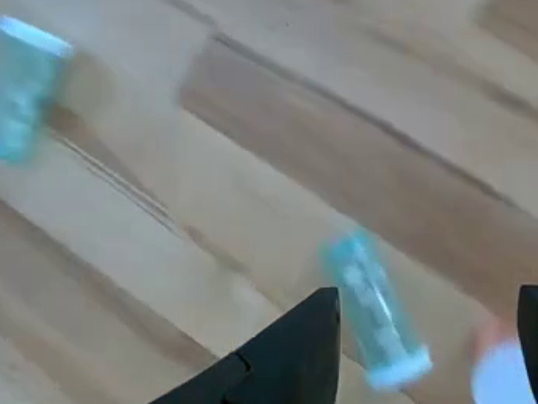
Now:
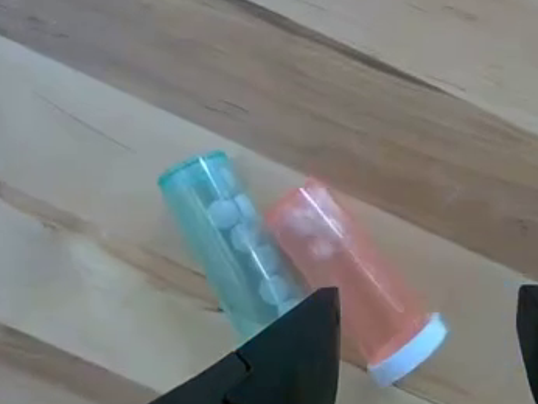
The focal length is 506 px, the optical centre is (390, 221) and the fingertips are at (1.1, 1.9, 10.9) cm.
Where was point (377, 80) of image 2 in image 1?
[477, 196]
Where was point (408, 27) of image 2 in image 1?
[508, 161]
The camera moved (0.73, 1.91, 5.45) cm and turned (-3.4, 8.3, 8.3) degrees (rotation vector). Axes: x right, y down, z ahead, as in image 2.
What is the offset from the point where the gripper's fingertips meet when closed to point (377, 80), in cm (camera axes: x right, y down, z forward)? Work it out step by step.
Same point in image 1: (477, 196)
Lens distortion: small
With the camera's turn undone = (477, 196) rotated by (3.4, -8.3, -8.3) degrees = (397, 159)
Parallax in y = 159 - 80 = 79 px
Pixels from centre = 159 - 221 = -62 px
Depth = (focal length * move down - pixels from centre * move ahead) / parallax = (506 * 1.91 - (-62) * 5.45) / 79 = (966.46 - (-337.9)) / 79 = 1304.36 / 79 = 16.5 cm
Right of the camera = (x - centre x) * depth / focal length = (377 - 390) * 16.5 / 506 = -0.4 cm
Down from the camera = (y - centre y) * depth / focal length = (80 - 221) * 16.5 / 506 = -4.6 cm
Offset = (right, down, depth) - fingertips = (-0.4, -4.6, 16.5) - (1.1, 1.9, 10.9) = (-1.5, -6.5, 5.6) cm
Between the fingers? no
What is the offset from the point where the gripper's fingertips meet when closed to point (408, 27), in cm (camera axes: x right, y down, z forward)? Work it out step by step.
Same point in image 1: (508, 161)
Lens distortion: small
With the camera's turn undone = (508, 161) rotated by (3.4, -8.3, -8.3) degrees = (422, 121)
Parallax in y = 121 - 27 = 94 px
Pixels from centre = 121 - 221 = -100 px
Depth = (focal length * move down - pixels from centre * move ahead) / parallax = (506 * 1.91 - (-100) * 5.45) / 94 = (966.46 - (-545)) / 94 = 1511.46 / 94 = 16.1 cm
Right of the camera = (x - centre x) * depth / focal length = (408 - 390) * 16.1 / 506 = 0.6 cm
Down from the camera = (y - centre y) * depth / focal length = (27 - 221) * 16.1 / 506 = -6.2 cm
Offset = (right, down, depth) - fingertips = (0.6, -6.2, 16.1) - (1.1, 1.9, 10.9) = (-0.5, -8.1, 5.2) cm
Between the fingers? no
